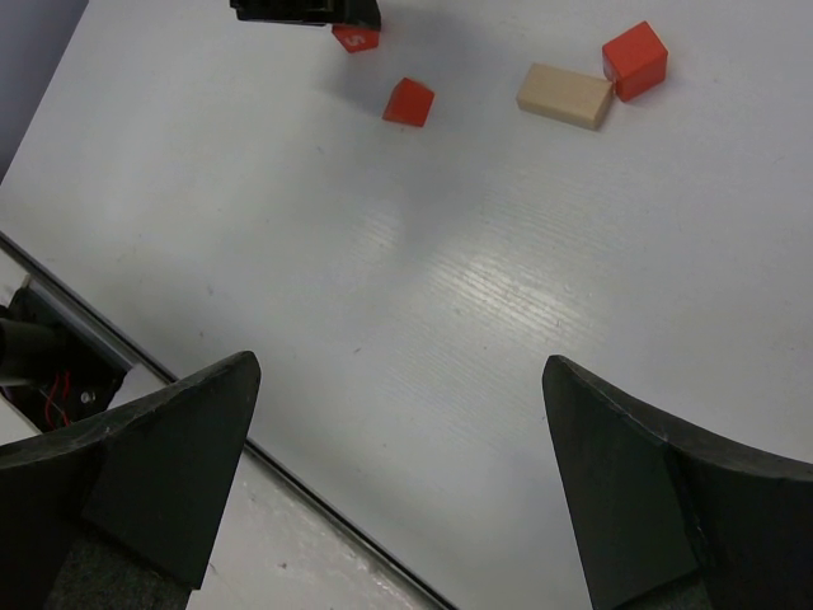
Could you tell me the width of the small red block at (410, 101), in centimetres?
3 cm
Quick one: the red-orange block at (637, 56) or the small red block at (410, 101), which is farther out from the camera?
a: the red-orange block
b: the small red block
b
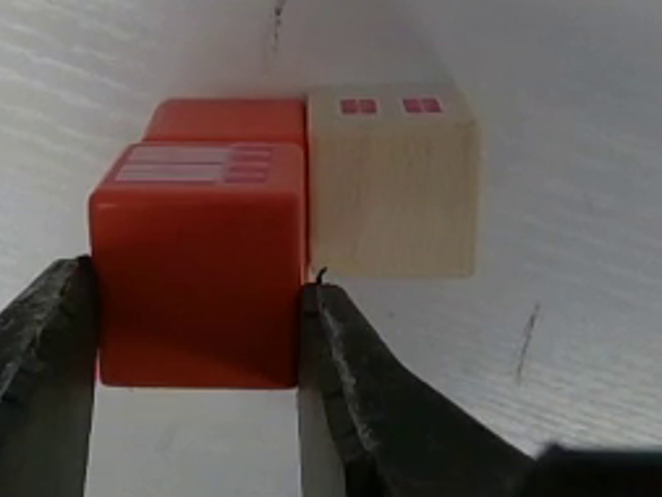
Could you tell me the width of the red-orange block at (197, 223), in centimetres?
3 cm
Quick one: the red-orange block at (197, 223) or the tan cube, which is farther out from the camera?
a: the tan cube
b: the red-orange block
a
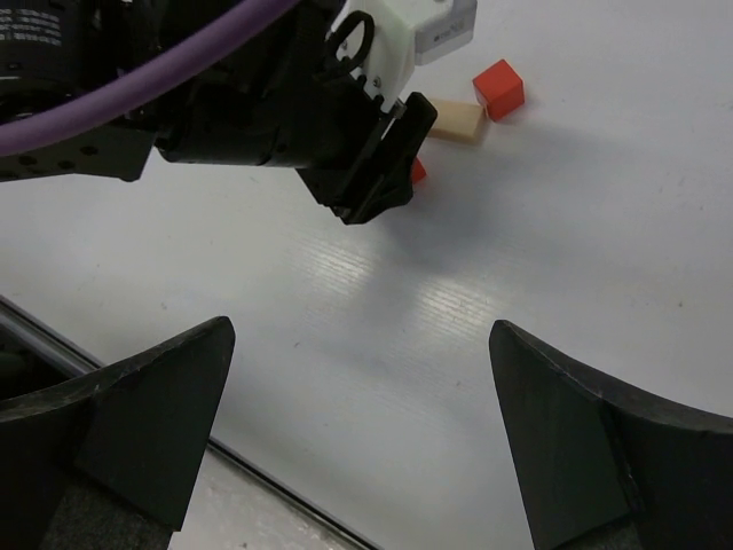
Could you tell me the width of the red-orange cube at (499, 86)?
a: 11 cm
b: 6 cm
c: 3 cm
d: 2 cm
c
